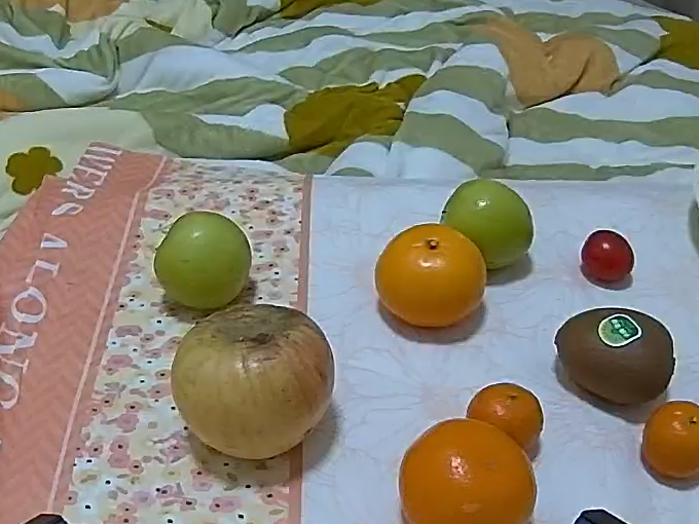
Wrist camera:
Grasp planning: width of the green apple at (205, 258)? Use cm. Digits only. 5.1
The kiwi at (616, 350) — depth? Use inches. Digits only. 14.2
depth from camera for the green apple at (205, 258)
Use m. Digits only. 0.403
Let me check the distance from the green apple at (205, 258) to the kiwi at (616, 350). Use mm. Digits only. 216
